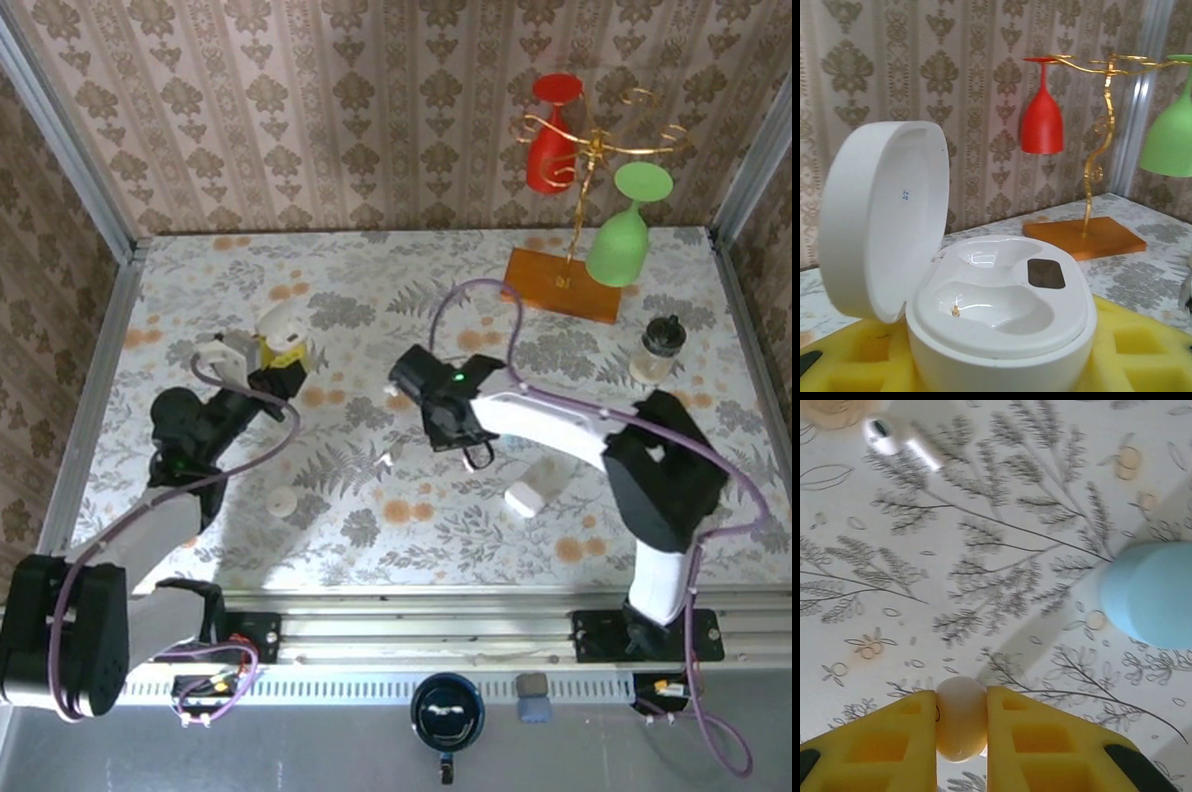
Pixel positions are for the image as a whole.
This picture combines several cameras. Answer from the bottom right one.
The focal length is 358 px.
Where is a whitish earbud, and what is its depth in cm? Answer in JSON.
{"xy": [881, 436], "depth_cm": 11.9}
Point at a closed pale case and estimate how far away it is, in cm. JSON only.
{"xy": [1177, 593], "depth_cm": 12.9}
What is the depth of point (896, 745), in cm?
7.2
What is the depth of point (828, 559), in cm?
13.6
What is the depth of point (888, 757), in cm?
7.3
